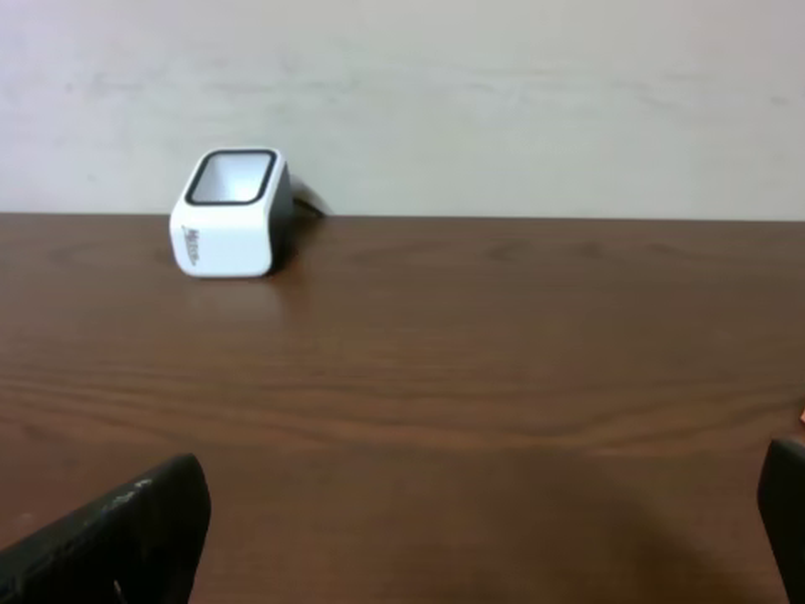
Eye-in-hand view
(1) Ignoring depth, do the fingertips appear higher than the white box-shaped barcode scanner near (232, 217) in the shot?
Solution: No.
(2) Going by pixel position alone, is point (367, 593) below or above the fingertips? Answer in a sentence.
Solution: In the picture, point (367, 593) is below the fingertips.
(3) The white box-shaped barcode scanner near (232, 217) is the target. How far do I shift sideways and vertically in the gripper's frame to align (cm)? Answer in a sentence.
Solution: To center the white box-shaped barcode scanner near (232, 217) on the tool axis, the gripper moves 20.8 centimeters to the left and 5.8 centimeters down.
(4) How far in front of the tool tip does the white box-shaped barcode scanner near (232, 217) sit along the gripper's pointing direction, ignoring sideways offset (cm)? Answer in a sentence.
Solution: Along the gripper's pointing direction, the white box-shaped barcode scanner near (232, 217) lies ahead of the fingertips by 37.9 centimeters.
